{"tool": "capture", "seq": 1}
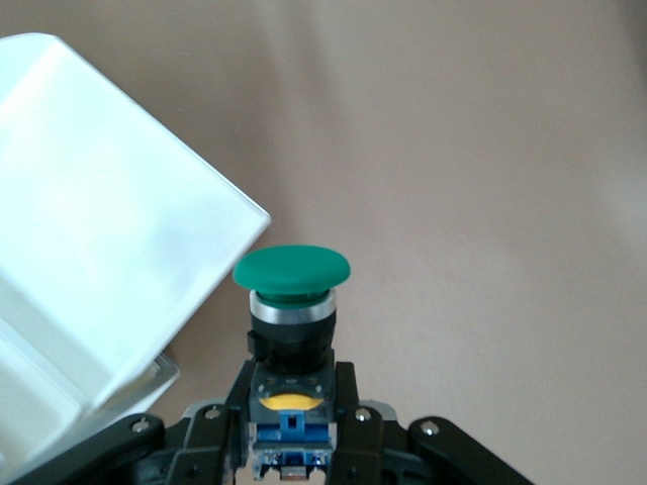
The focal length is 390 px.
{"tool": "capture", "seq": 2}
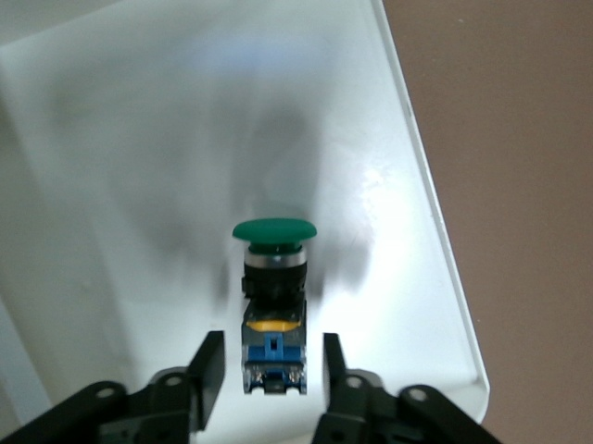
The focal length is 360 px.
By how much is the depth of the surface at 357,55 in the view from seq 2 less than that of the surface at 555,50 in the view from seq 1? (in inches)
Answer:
8.8 inches
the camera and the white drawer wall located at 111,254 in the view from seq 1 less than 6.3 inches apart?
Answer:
no
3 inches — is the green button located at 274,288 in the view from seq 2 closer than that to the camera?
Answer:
no
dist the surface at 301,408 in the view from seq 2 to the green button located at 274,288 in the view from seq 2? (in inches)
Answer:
about 3.5 inches
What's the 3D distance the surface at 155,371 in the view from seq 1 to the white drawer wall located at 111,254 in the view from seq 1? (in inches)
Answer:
about 5.0 inches
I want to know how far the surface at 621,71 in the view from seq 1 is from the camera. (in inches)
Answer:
about 16.0 inches
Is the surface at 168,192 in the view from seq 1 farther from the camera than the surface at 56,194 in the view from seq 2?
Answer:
yes
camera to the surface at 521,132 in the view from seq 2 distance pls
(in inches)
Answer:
about 8.3 inches
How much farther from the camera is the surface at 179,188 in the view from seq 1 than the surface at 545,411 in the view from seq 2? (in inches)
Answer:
4.4 inches
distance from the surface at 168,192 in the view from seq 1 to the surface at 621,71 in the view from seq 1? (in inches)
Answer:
about 18.6 inches
